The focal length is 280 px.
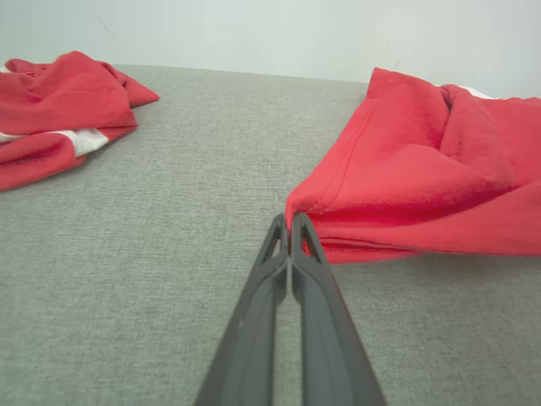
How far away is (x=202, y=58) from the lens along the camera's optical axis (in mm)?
515

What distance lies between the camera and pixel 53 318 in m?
0.132

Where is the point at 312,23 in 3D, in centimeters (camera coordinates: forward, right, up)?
(48.2, 7.5, 32.4)

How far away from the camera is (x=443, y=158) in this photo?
176 mm

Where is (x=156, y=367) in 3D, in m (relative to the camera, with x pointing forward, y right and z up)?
(0.122, -0.050, -0.072)

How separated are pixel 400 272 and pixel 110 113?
224mm

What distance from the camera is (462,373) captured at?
0.124 meters

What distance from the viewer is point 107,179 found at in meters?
0.189

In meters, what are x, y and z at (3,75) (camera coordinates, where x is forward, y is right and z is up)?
(0.173, -0.172, 0.082)

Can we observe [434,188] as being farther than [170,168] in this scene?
No

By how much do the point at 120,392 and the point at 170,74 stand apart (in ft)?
1.092

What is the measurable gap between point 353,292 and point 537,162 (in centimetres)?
18.6

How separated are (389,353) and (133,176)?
7.26 inches

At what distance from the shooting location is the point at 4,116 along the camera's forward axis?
0.572 feet

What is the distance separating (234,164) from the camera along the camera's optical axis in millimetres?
204

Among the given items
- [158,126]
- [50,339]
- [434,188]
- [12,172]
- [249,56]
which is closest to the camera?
[50,339]

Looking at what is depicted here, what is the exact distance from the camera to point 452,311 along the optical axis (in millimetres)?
139

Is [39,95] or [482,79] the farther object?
[482,79]

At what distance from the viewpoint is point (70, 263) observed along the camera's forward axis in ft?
0.488

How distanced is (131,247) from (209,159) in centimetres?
8.2

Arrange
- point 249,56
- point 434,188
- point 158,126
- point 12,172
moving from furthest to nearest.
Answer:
point 249,56, point 158,126, point 12,172, point 434,188

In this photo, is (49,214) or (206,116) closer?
(49,214)
